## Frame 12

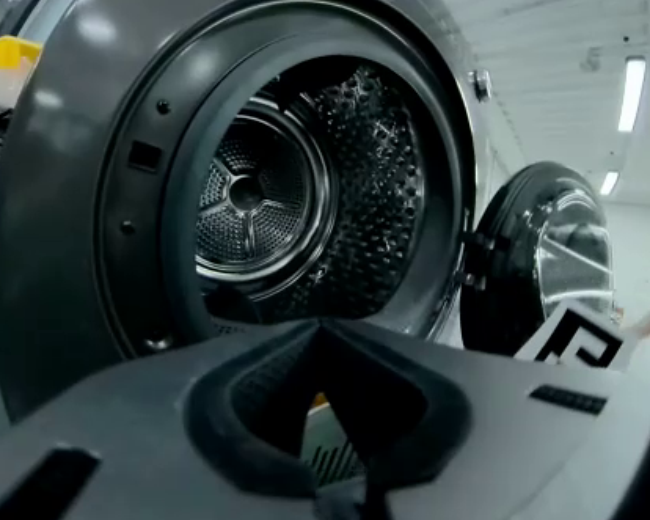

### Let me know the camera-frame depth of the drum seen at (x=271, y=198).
0.639 m

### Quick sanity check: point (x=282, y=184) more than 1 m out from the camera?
No

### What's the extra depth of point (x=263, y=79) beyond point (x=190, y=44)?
0.034 m

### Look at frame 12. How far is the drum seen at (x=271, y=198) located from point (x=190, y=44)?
0.557 m

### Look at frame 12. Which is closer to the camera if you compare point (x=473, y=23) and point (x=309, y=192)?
Point (x=309, y=192)

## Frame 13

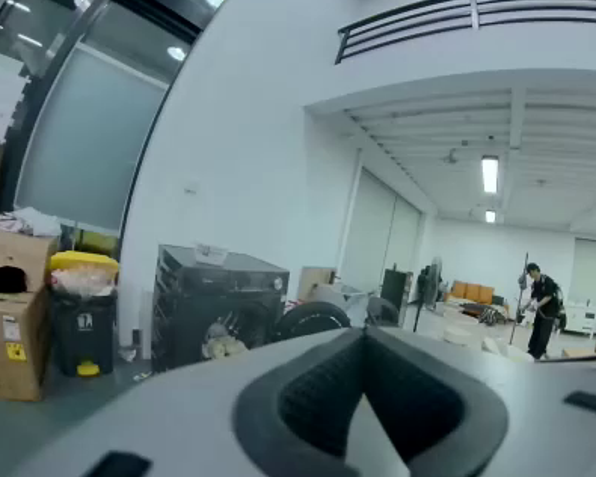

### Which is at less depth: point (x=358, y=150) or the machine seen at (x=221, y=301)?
The machine seen at (x=221, y=301)

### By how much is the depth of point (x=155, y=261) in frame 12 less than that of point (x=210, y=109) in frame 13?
1.508 m

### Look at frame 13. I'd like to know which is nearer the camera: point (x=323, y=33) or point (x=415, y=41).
Point (x=415, y=41)

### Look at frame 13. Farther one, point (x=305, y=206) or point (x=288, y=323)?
Point (x=305, y=206)

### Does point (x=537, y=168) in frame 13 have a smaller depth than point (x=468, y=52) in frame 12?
No

